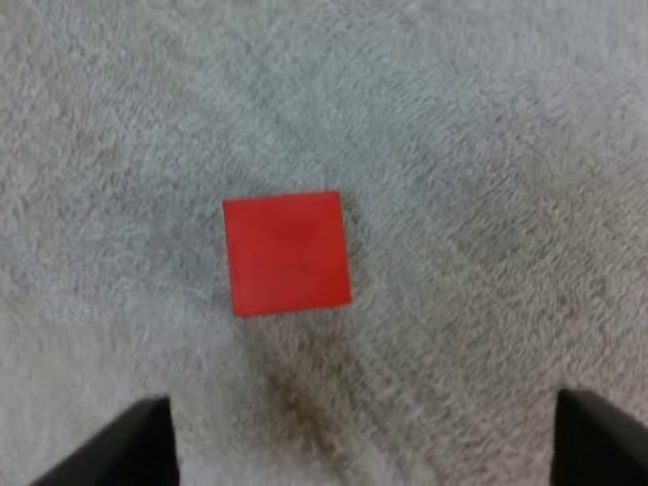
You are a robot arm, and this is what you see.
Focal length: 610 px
- required jaw opening for the red cube at pixel (x=287, y=254): 3.7 cm.
- distance camera to the red cube at pixel (x=287, y=254): 19.2 cm.
